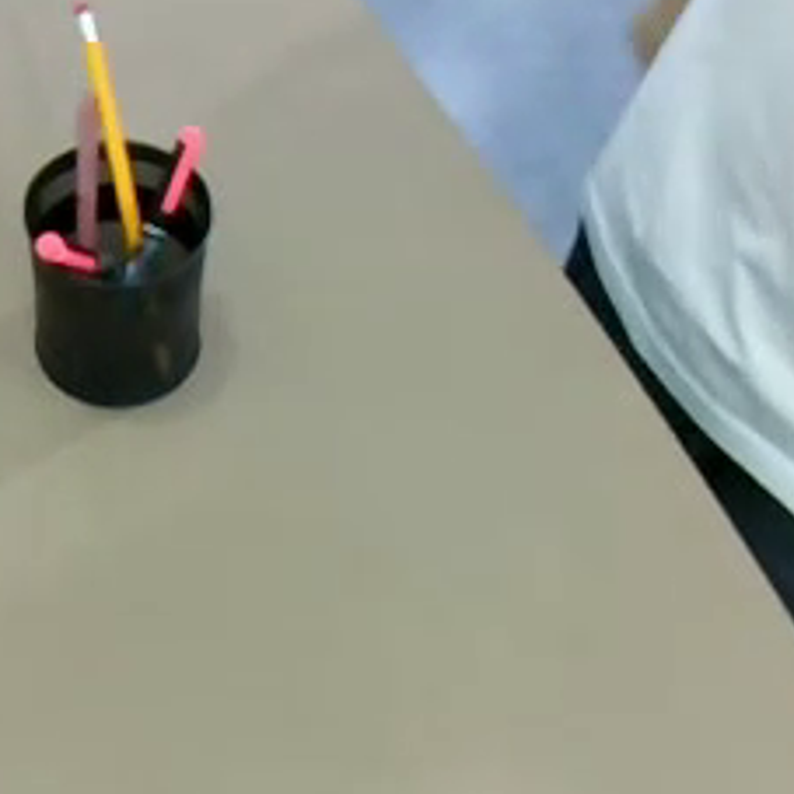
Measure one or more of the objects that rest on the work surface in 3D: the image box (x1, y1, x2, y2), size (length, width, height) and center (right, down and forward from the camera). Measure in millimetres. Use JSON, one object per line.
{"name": "black pencil cup", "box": [24, 143, 213, 406], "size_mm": [92, 79, 93], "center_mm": [-128, -55, 579]}

